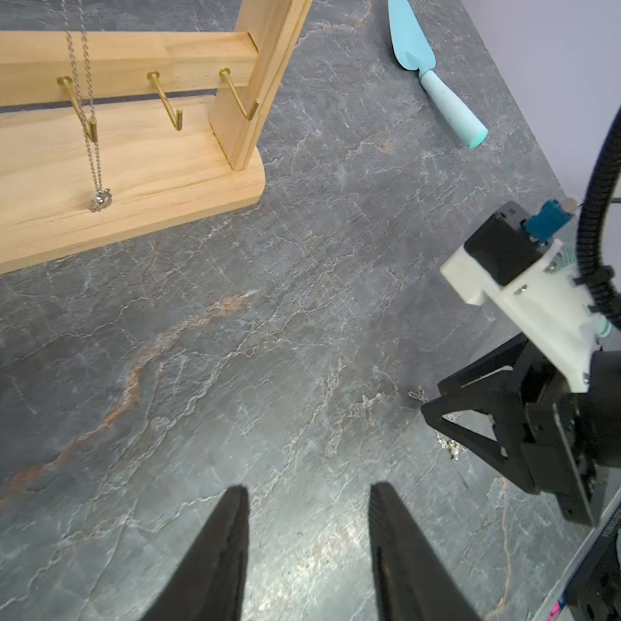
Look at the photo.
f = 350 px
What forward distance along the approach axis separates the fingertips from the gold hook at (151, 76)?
Roughly 14.4 centimetres ahead of the tips.
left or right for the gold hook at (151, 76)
I'm going with left.
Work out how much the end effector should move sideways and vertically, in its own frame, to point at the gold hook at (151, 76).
Move the gripper 7.6 centimetres left and 10.6 centimetres up.
